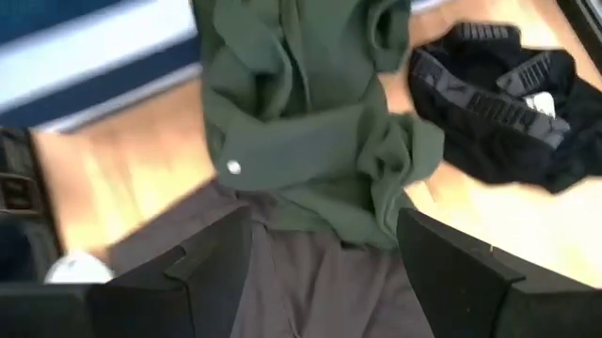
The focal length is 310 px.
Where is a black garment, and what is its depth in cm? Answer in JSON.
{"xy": [498, 103], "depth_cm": 36.3}
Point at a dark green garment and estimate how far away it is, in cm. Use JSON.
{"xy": [310, 131], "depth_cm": 29.7}
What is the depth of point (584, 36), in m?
0.42
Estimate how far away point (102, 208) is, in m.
0.37
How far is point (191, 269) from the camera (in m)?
0.06
